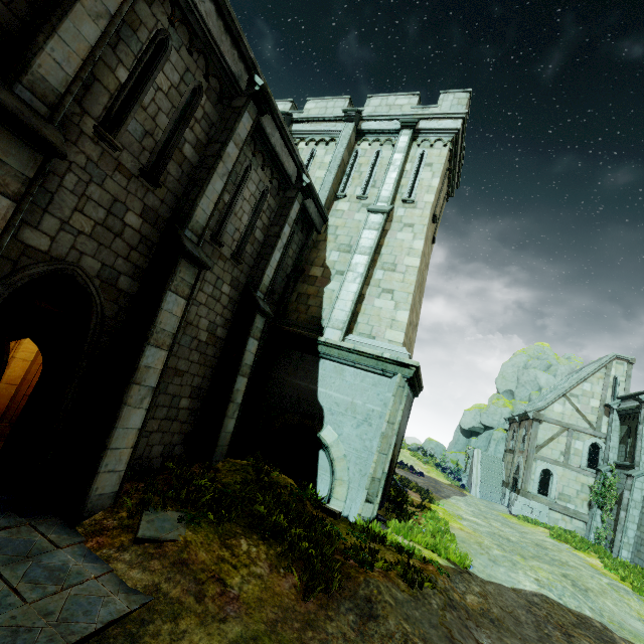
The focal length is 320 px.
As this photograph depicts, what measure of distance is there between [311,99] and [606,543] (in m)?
30.2

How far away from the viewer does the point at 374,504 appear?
912 cm

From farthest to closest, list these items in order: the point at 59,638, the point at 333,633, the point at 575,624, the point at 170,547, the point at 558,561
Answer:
1. the point at 558,561
2. the point at 575,624
3. the point at 170,547
4. the point at 333,633
5. the point at 59,638

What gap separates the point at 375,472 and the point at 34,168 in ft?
31.7

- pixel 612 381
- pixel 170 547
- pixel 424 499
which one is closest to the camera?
pixel 170 547

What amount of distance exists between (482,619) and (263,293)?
958 centimetres

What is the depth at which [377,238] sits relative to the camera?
11859mm

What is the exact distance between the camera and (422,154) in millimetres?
13391

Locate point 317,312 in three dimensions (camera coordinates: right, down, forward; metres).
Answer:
(-0.17, -0.35, 11.92)

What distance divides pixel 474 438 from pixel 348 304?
123ft

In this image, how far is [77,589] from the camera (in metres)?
4.15

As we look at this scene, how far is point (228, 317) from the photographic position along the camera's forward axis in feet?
31.2

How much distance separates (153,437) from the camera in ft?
24.9

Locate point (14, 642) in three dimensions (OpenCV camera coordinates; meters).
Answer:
(-3.08, 3.21, 3.22)

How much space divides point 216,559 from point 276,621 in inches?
52.6

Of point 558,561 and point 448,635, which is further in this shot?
point 558,561

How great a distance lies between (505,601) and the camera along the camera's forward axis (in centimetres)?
812

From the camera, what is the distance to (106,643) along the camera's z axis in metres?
3.67

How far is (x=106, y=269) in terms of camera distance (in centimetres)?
598

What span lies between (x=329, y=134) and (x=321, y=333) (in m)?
10.1

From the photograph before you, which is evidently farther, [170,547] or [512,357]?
[512,357]

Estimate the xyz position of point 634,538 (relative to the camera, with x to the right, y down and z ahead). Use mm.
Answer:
(16890, 11722, 17406)
